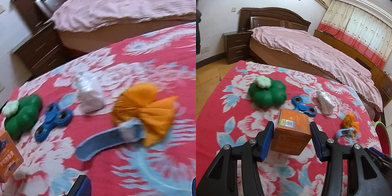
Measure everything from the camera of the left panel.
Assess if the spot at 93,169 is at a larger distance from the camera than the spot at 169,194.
yes
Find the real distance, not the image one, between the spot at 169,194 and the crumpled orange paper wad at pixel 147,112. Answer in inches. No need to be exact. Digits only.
3
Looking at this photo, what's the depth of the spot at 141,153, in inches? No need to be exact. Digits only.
7
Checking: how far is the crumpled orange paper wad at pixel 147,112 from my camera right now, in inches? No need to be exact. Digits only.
7
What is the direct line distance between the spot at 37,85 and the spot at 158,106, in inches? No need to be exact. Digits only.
13
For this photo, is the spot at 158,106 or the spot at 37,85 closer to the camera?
spot at 158,106
